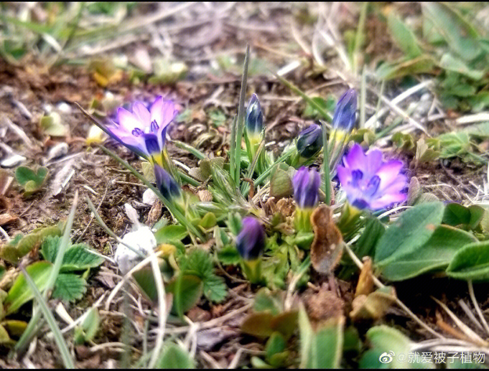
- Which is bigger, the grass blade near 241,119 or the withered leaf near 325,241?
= grass blade
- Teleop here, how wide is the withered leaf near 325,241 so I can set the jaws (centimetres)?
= 0.7
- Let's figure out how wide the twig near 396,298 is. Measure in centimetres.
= 0.1
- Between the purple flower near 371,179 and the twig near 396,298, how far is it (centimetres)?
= 2.9
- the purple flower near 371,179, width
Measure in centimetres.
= 1.7
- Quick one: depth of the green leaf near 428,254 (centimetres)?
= 16.8
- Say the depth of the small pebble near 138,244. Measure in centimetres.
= 17.4
